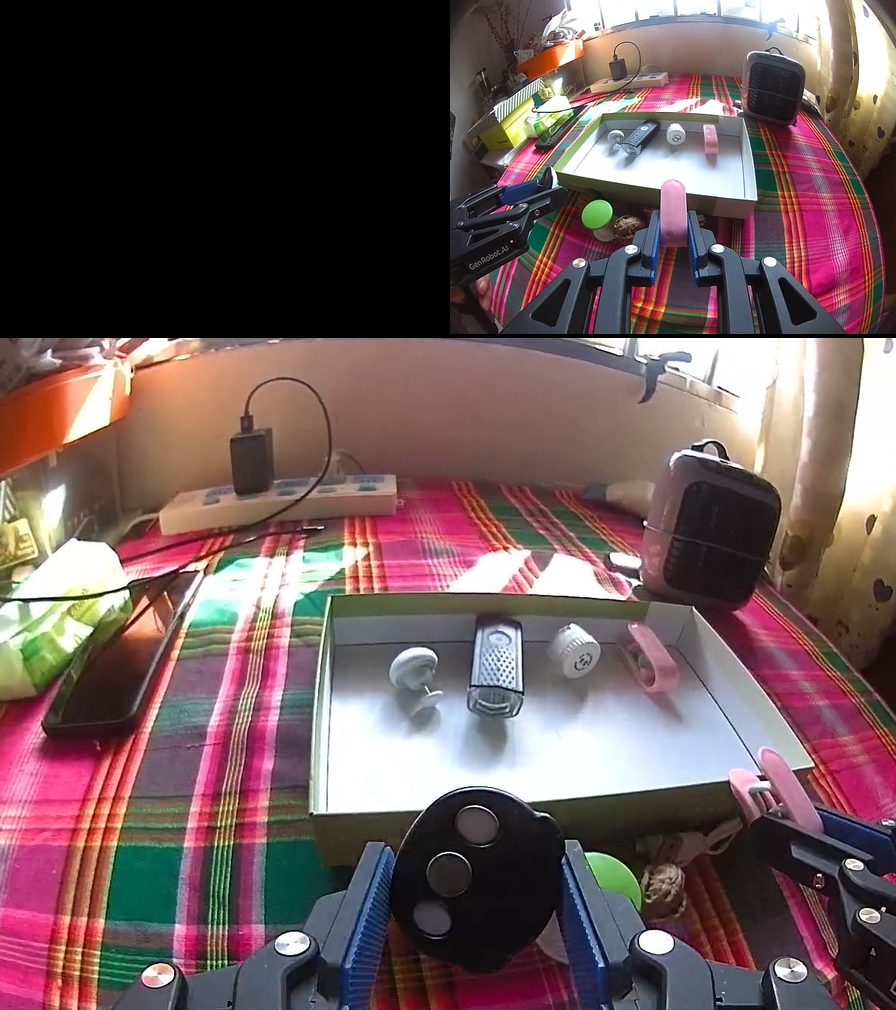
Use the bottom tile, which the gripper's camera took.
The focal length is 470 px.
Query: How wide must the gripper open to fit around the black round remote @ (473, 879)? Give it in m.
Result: 0.042
